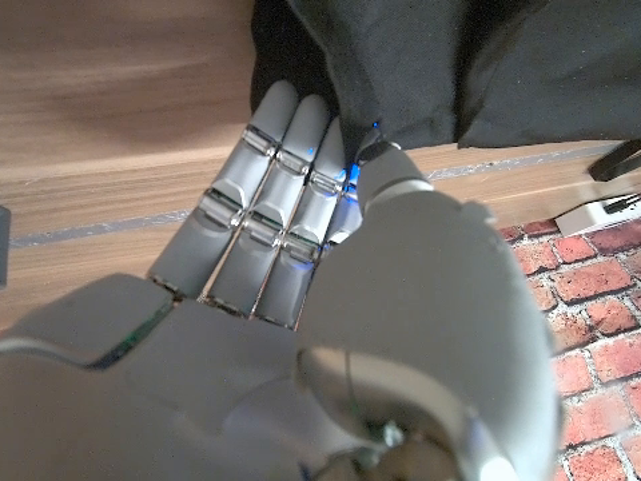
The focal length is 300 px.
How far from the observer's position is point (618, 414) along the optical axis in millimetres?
554

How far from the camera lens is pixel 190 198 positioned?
0.787ft

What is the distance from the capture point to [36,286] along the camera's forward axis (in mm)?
305

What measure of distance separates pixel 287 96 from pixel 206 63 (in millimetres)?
54

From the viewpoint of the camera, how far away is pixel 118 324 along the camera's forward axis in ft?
0.19

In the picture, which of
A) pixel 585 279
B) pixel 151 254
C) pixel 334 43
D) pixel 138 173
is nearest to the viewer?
pixel 334 43

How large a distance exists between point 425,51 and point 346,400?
0.14m

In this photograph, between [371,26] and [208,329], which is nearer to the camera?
[208,329]

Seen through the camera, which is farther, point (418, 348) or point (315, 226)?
point (315, 226)

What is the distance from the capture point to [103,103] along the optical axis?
146 mm

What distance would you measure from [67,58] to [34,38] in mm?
11

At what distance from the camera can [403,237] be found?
68 mm

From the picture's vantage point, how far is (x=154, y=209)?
23.8 cm

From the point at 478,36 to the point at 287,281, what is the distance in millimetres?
124

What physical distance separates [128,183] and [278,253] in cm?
15.9

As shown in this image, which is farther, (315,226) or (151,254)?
(151,254)

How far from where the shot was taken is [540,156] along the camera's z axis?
0.37 m

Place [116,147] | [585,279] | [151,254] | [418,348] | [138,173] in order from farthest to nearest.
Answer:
1. [585,279]
2. [151,254]
3. [138,173]
4. [116,147]
5. [418,348]

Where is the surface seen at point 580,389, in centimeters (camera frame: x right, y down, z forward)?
(45.5, 24.4, 55.8)

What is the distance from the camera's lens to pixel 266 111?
0.12 metres

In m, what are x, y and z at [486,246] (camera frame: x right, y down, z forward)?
(0.034, 0.001, 0.065)

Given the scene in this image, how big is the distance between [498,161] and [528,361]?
349mm

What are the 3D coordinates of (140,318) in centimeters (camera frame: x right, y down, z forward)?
(-4.0, 1.6, 6.2)
